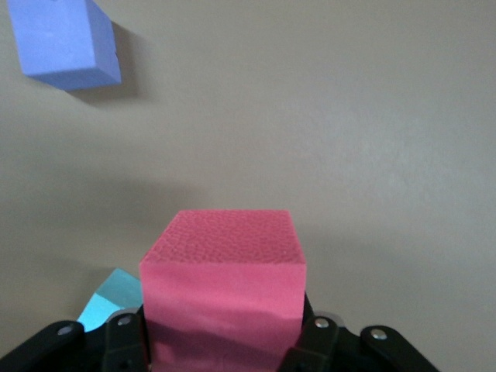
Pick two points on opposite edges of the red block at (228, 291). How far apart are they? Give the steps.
Physical size: about 6.1 cm
Edge pixels: (142, 291), (304, 291)
Size in the image = 304 - 142 = 162 px
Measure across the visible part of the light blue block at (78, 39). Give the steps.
Physical size: about 7.9 cm
Edge pixels: (18, 48), (113, 34)
Size in the image = sqrt((113 - 18)^2 + (48 - 34)^2) = 96 px
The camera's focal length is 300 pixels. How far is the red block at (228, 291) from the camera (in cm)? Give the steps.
Depth = focal length * physical size / size in the image = 300 * 6.1 / 162 = 11.3 cm
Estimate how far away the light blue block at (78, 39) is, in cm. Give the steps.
Depth = focal length * physical size / size in the image = 300 * 7.9 / 96 = 24.7 cm
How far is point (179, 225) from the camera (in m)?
0.147
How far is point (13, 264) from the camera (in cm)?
31.8
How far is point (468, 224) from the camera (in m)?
0.344
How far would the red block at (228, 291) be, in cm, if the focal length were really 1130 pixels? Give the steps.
Depth = focal length * physical size / size in the image = 1130 * 6.1 / 162 = 42.5 cm
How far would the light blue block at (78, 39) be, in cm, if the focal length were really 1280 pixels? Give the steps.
Depth = focal length * physical size / size in the image = 1280 * 7.9 / 96 = 105.3 cm
